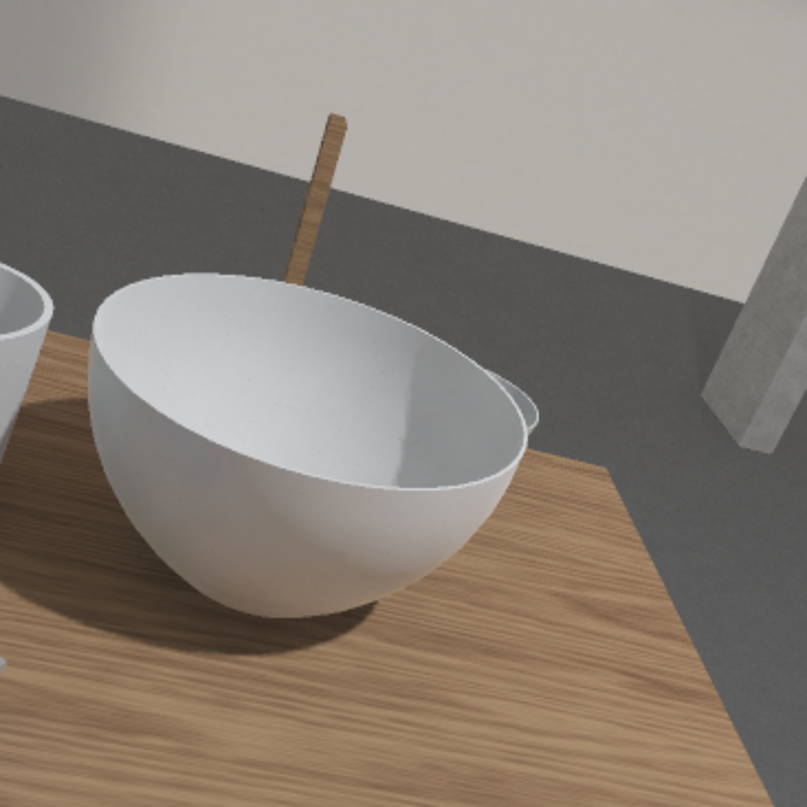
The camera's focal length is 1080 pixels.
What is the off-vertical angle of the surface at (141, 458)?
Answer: about 9 degrees
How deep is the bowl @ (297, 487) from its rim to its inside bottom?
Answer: about 7.9 cm
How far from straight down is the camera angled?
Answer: about 66 degrees
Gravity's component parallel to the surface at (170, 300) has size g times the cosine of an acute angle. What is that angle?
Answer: about 4 degrees
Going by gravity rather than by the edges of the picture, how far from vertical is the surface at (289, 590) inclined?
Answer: about 31 degrees
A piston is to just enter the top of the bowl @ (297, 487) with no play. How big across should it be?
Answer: about 15.9 cm
